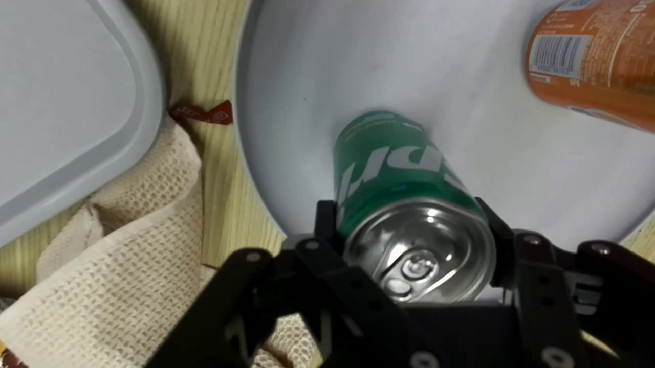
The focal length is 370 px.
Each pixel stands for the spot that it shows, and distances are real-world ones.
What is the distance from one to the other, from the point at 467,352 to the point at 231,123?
17.8 centimetres

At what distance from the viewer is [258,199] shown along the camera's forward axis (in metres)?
0.216

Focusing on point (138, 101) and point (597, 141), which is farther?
point (597, 141)

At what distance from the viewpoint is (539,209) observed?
241mm

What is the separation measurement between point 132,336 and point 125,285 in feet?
0.099

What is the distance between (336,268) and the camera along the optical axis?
0.106m

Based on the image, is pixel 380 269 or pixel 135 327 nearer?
pixel 380 269

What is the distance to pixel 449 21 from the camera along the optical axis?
197 millimetres

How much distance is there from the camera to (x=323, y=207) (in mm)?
156

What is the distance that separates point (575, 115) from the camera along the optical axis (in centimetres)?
21.8

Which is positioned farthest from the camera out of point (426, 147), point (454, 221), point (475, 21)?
point (475, 21)

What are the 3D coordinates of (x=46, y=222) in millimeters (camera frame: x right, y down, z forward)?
(-181, 27, 238)

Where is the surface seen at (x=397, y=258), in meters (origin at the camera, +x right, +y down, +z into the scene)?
(0.024, 0.029, 0.135)

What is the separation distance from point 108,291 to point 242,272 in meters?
0.130

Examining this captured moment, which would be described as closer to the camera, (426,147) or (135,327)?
(426,147)

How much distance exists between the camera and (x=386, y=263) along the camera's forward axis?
135 mm

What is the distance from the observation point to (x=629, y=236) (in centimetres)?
23.7

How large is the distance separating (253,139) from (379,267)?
0.361ft

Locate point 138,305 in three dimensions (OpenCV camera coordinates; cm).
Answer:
(-10.6, 7.0, 20.6)

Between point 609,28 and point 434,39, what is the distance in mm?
77

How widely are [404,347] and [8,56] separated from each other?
243 millimetres

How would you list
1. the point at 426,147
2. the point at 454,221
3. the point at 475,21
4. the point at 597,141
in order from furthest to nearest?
the point at 597,141 → the point at 475,21 → the point at 426,147 → the point at 454,221

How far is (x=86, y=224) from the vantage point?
219 millimetres
